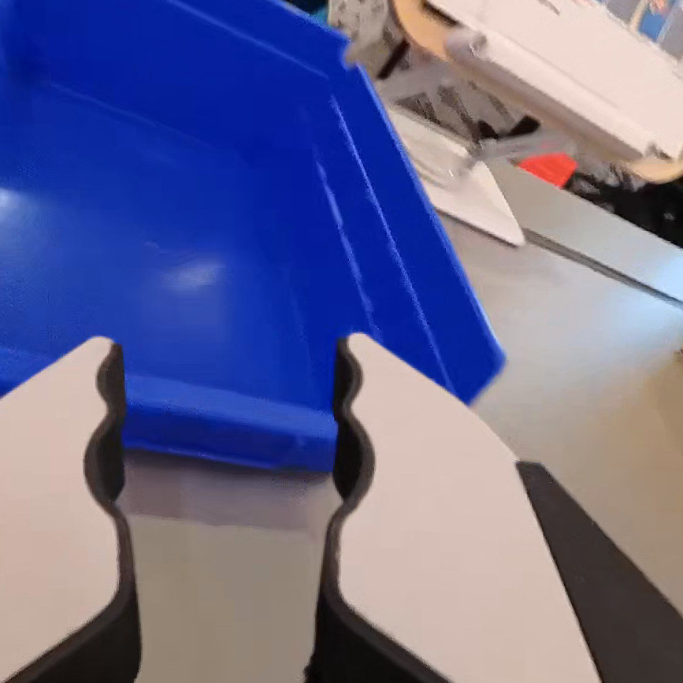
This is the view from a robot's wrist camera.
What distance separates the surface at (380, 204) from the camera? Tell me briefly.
About 13.9 inches from the camera.
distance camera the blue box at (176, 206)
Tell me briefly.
That's 15.1 inches.
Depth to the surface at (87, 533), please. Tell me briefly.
2.9 inches or so.
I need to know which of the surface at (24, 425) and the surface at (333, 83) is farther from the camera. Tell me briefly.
I'd go with the surface at (333, 83).
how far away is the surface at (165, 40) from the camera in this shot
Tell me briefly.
Around 15.6 inches.
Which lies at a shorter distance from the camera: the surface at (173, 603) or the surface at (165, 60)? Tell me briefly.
Looks like the surface at (173, 603).
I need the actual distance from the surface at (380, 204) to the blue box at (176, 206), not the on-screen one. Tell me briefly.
approx 4.9 inches
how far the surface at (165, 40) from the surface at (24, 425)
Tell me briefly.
About 14.6 inches, straight-line.
